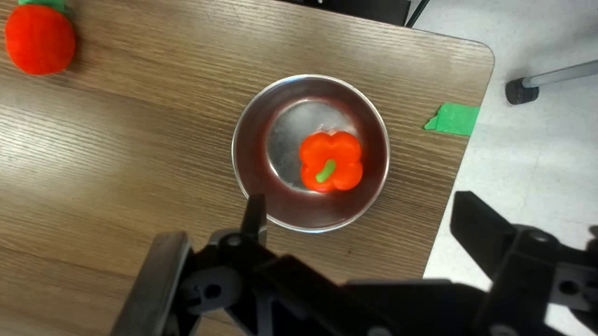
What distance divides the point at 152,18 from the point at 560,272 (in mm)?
327

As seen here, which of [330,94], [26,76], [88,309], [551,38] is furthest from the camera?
[551,38]

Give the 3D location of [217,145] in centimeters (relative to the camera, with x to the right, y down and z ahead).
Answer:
(-7.4, -2.2, 31.1)

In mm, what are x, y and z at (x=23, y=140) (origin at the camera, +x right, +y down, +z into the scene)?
(-267, -28, 331)

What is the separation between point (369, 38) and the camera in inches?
11.04

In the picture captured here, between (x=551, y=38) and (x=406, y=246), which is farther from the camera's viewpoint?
(x=551, y=38)

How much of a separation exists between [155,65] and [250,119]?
0.338ft

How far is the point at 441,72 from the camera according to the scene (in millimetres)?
279

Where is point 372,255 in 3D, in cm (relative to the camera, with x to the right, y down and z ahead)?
(6.7, 7.9, 31.5)

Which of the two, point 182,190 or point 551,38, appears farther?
point 551,38

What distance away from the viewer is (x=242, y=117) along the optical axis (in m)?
0.275

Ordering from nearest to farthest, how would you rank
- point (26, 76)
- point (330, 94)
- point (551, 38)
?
point (330, 94) → point (26, 76) → point (551, 38)

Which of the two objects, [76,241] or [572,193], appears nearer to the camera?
[76,241]

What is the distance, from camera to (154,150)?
1.044 feet

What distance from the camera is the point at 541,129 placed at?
1.016 metres

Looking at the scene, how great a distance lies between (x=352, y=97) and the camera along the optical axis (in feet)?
0.889

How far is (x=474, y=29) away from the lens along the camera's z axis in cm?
98.1

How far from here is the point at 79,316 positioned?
1.188 feet

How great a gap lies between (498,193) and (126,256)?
1.072 metres

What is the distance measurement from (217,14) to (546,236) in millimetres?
279

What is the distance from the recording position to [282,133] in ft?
0.990

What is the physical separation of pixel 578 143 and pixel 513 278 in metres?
1.205

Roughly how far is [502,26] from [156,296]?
3.800 feet
